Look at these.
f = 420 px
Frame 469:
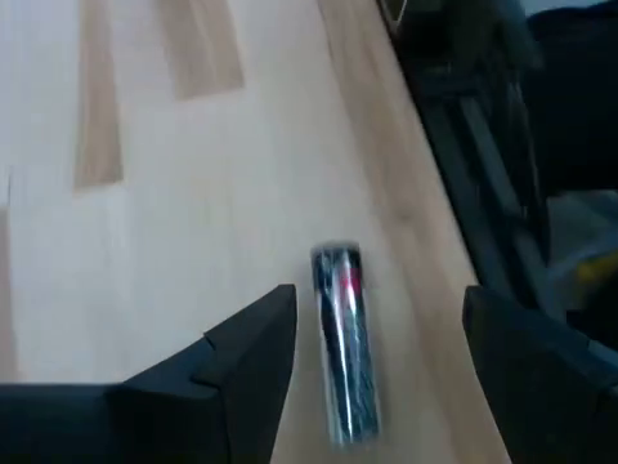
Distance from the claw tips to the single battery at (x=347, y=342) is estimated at 0.013 meters.
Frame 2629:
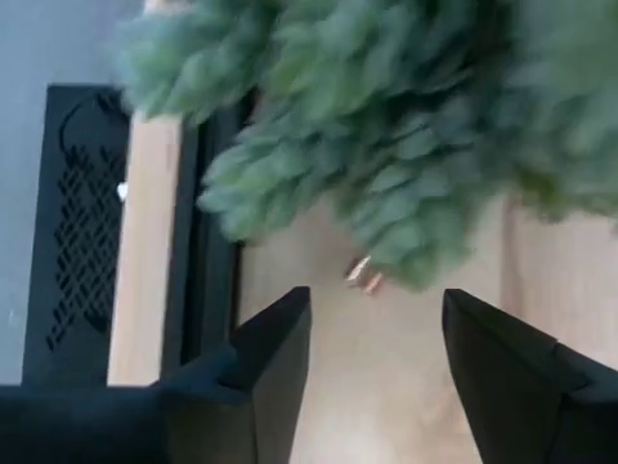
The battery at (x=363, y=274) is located 0.041 meters from the end effector's fingertips.
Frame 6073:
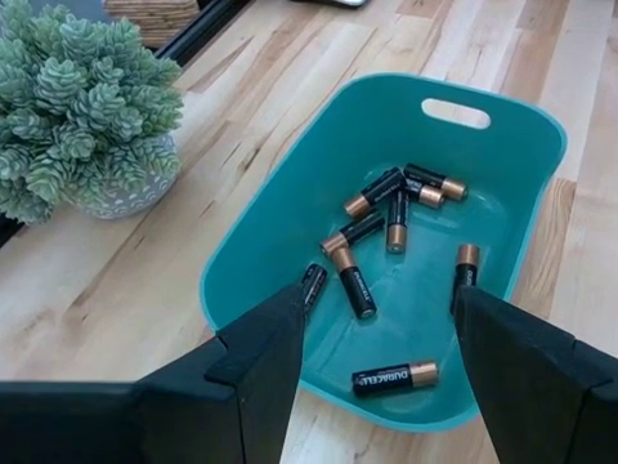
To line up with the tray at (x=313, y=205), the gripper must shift left.
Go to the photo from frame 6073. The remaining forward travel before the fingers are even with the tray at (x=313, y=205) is 0.178 meters.
